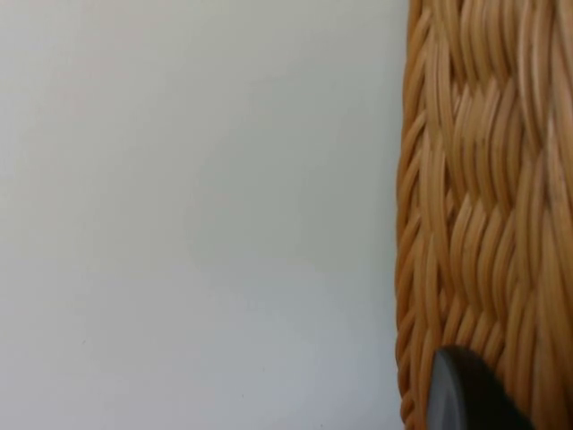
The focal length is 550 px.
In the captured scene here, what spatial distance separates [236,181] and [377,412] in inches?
5.80

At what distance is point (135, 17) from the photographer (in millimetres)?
227

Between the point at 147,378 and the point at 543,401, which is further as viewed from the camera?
the point at 147,378

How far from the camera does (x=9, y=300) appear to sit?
8.82 inches

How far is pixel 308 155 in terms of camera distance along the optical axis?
0.263 meters

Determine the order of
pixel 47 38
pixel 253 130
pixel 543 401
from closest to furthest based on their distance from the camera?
pixel 543 401 < pixel 47 38 < pixel 253 130

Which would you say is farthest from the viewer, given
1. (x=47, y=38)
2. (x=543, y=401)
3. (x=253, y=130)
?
(x=253, y=130)

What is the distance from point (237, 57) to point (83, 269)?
113 mm

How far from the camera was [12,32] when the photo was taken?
212 mm

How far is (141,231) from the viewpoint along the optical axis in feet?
0.785

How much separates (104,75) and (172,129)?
0.111 ft

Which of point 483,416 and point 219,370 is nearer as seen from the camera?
point 483,416

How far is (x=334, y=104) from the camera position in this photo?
0.868 ft

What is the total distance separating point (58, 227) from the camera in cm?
22.7

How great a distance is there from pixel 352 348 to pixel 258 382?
2.06 inches

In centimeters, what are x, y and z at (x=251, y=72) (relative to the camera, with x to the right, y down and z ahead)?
(-1.7, -6.9, 24.8)

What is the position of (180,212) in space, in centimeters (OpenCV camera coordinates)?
(-4.9, -0.6, 24.4)

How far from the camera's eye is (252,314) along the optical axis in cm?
26.3

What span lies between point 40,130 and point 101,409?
12.2 cm

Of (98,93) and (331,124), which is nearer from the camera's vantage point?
(98,93)

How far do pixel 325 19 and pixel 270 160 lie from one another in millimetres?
70

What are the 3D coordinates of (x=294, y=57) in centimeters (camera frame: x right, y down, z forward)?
(0.2, -7.7, 25.4)

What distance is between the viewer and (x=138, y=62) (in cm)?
23.0
